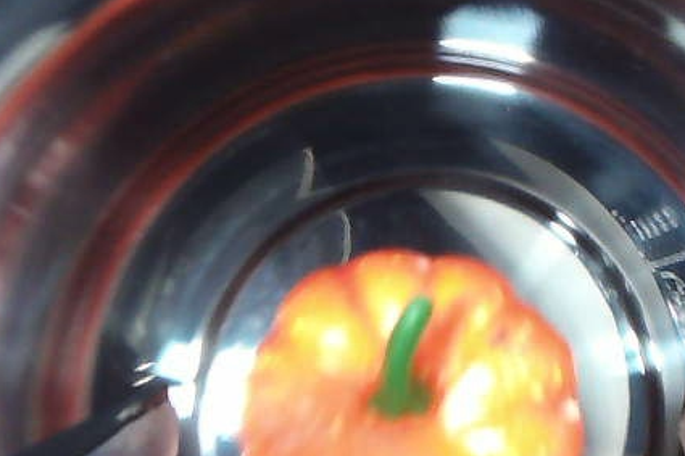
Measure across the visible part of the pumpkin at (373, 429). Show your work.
True size ≈ 6.9 cm
Edges: (244, 416), (581, 452)
Size in pixels = √((581 − 244)² + (452 − 416)²) = 339 px
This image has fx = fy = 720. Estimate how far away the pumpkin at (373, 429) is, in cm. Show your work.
Depth = focal length × true size ÷ size in pixels = 720 × 6.9 ÷ 339 = 14.7 cm
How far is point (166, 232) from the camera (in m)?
0.186
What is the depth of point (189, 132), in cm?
17.5
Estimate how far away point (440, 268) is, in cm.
15.9
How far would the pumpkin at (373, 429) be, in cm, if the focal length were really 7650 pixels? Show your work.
Depth = focal length × true size ÷ size in pixels = 7650 × 6.9 ÷ 339 = 155.7 cm
